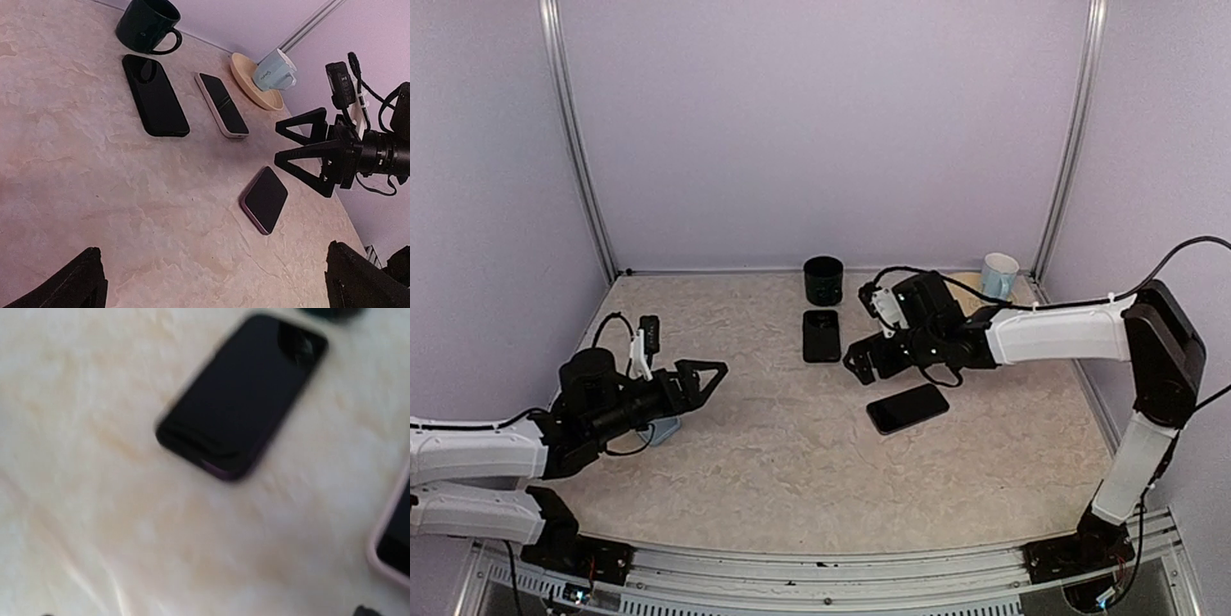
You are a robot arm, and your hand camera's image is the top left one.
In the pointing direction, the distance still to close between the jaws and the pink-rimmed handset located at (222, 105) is 41.5 cm.
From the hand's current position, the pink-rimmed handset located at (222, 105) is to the right.
